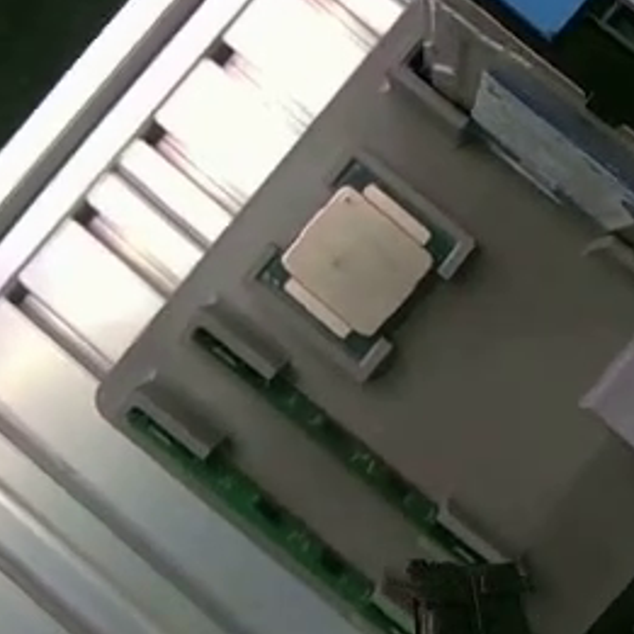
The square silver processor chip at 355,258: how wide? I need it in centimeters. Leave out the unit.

4.4

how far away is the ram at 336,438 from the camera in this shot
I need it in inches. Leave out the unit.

13.3

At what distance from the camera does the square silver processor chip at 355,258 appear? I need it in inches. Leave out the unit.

13.3

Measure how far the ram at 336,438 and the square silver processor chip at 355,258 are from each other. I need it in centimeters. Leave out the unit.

6.4

